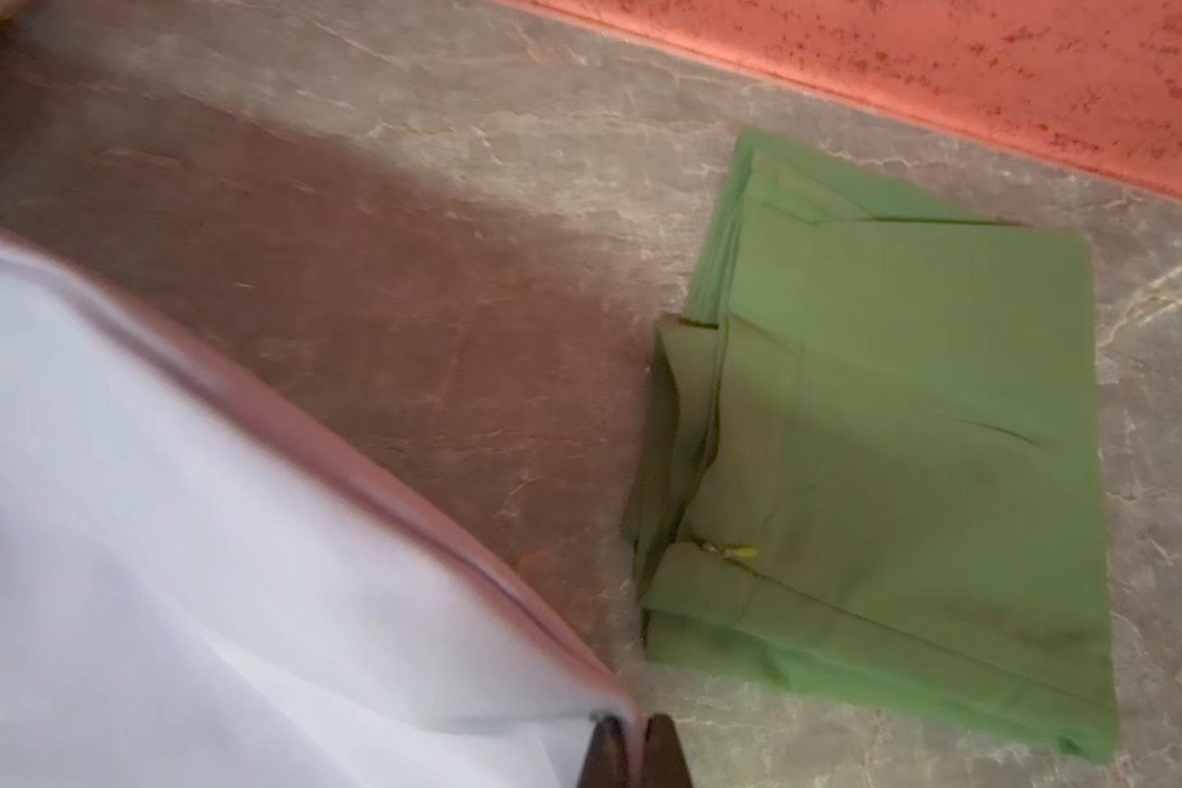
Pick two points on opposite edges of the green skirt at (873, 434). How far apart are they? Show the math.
Real size ≈ 20.3 cm
Opposite edges: (651, 384), (1101, 485)
Size in pixels = sqrt((1101 - 651)^2 + (485 - 384)^2) = 461 px
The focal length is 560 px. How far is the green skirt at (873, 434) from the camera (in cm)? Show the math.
Distance from the camera = focal length * real size / size in pixels = 560 * 20.3 / 461 = 24.7 cm
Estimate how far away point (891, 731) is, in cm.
23.8
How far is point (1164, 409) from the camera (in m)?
0.30
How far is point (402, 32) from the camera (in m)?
0.33
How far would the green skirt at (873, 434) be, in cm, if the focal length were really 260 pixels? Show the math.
Distance from the camera = focal length * real size / size in pixels = 260 * 20.3 / 461 = 11.4 cm
